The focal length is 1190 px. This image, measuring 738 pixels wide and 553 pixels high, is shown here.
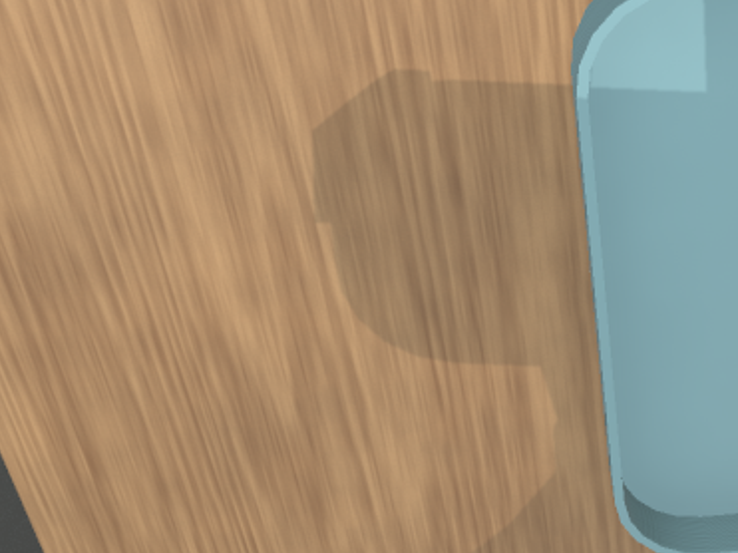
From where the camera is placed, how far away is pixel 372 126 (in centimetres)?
41.0

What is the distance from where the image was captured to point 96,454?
1.651ft

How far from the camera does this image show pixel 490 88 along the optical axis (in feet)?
1.309

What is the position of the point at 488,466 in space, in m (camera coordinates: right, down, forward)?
(0.049, 0.078, 0.493)

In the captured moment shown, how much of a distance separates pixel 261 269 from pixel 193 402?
0.235 ft

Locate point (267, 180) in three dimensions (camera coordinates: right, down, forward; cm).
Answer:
(-3.6, -3.4, 42.5)

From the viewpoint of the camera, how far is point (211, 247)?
0.443m

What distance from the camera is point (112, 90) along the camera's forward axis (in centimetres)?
41.0

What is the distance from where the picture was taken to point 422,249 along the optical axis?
43.7 centimetres

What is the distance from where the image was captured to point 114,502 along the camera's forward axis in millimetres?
518

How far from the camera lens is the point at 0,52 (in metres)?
0.405

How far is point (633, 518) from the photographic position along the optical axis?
47.8 cm

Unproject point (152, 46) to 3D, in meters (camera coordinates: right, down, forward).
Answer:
(-0.073, -0.077, 0.400)
